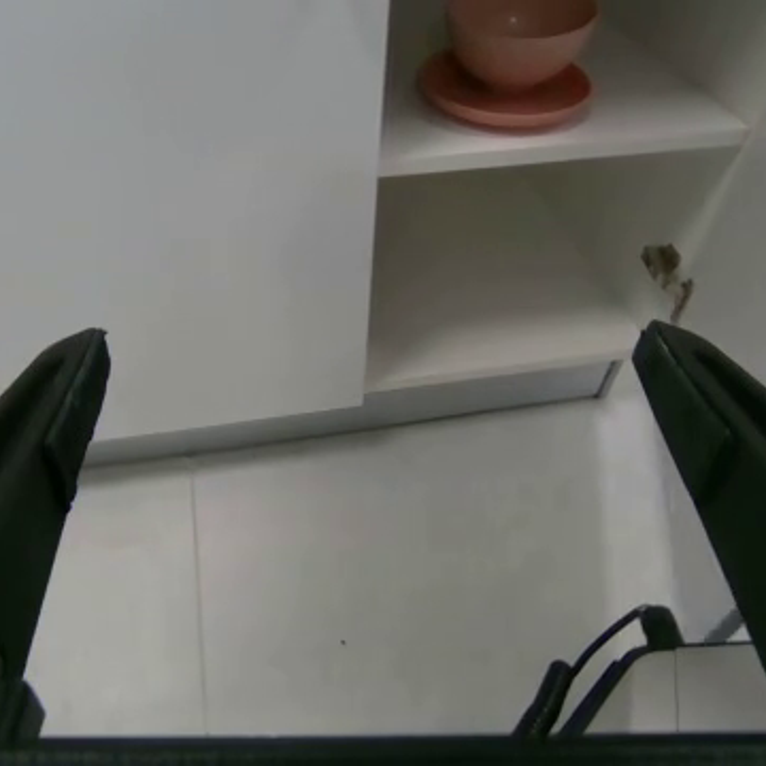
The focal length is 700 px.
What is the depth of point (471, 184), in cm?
109.1
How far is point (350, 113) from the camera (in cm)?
57.8
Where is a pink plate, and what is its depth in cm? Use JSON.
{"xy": [530, 109], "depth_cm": 67.6}
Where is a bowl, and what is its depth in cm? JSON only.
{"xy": [535, 41], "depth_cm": 64.8}
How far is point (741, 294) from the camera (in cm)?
73.5
